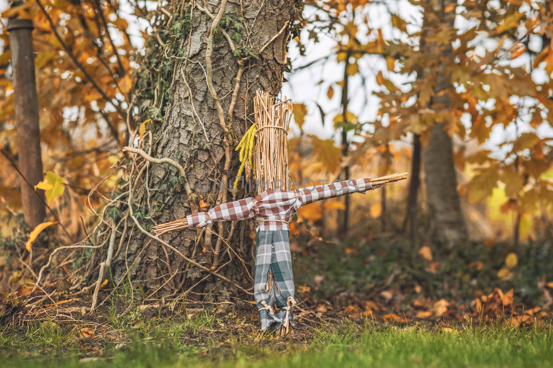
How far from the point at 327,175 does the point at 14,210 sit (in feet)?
10.1

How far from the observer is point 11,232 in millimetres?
4094

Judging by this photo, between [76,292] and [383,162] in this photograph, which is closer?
[76,292]

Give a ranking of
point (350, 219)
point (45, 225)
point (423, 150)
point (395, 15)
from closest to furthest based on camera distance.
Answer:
point (45, 225) → point (395, 15) → point (423, 150) → point (350, 219)

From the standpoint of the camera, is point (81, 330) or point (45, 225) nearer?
point (81, 330)

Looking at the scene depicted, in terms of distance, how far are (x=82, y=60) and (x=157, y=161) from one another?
240cm

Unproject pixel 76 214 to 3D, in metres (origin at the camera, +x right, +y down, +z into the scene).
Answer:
(-1.88, 0.29, 3.80)

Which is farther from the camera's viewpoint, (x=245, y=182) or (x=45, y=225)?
(x=45, y=225)

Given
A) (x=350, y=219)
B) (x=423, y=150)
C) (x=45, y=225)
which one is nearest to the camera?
(x=45, y=225)

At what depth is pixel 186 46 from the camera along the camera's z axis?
2.49 m

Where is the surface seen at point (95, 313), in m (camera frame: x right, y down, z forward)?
(-1.05, 0.76, 2.35)

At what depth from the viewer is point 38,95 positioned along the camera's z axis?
12.6 feet

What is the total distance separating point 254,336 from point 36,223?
2.28 m

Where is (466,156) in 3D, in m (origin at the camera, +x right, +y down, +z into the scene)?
(2.30, -0.34, 4.90)

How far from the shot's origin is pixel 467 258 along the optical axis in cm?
458

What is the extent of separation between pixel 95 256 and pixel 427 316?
2586 mm

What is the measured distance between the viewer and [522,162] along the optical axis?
3.79 metres

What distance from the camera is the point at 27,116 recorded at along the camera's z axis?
10.9 feet

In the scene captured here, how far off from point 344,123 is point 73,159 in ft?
9.42

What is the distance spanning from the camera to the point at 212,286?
8.23ft

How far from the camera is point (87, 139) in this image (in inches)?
199

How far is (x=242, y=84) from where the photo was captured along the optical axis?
244 cm

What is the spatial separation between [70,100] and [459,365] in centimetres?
380
